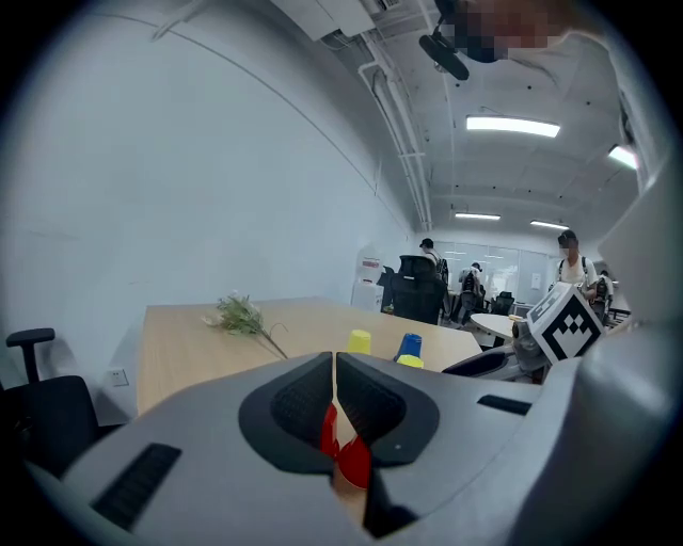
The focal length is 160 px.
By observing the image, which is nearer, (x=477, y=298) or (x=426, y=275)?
(x=426, y=275)

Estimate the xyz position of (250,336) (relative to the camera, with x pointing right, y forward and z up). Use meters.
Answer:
(-0.254, 0.409, -0.183)

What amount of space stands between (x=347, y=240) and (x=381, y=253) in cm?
47.3

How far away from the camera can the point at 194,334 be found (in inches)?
13.06

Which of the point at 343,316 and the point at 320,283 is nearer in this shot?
the point at 343,316

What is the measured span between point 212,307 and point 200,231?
36.3cm

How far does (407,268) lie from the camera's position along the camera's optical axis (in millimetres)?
1220

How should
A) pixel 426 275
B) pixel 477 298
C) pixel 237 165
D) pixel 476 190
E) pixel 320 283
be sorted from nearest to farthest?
pixel 237 165, pixel 426 275, pixel 320 283, pixel 477 298, pixel 476 190

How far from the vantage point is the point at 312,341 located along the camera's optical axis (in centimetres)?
45.3

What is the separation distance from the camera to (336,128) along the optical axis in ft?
4.222

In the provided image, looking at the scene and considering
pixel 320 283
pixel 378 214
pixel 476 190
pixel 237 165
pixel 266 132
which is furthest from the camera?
pixel 476 190

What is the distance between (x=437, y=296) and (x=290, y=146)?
1.484 metres

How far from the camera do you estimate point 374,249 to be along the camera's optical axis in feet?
6.147

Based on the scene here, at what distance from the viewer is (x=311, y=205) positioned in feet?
3.921

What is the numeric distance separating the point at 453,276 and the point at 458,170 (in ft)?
10.446

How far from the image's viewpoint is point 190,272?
0.588m

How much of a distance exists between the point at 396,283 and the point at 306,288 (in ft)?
2.469

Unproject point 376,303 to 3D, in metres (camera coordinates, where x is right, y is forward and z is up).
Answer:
(0.437, 1.840, -0.361)

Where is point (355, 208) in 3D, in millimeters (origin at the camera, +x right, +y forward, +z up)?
(195, 1765, 741)

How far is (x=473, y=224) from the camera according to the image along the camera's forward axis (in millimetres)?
4266

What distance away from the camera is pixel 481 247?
4135 millimetres

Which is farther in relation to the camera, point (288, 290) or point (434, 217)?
point (434, 217)

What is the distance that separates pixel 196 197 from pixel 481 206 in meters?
6.415
